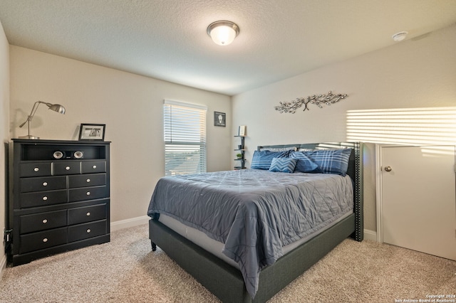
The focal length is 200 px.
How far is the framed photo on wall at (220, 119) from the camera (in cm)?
452.3
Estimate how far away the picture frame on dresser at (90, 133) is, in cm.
290.2
